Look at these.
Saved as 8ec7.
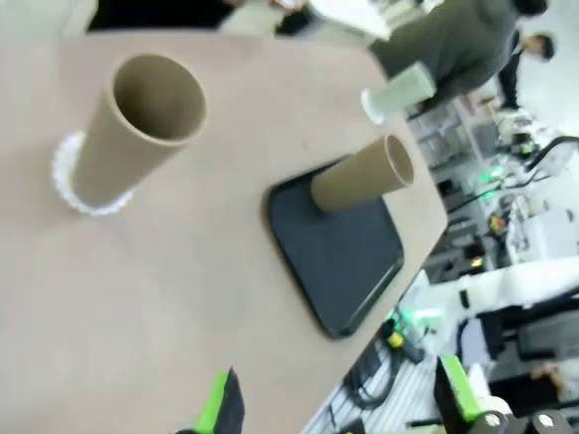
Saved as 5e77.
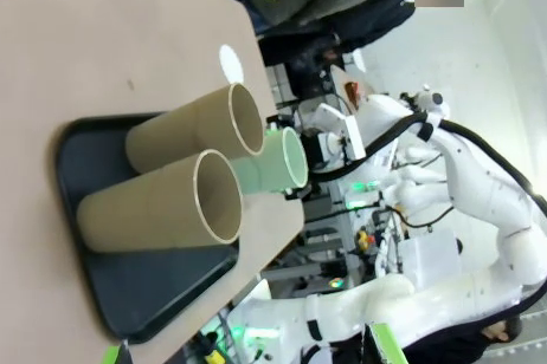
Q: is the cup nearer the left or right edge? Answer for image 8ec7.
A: right
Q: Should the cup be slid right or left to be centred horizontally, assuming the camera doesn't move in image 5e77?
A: right
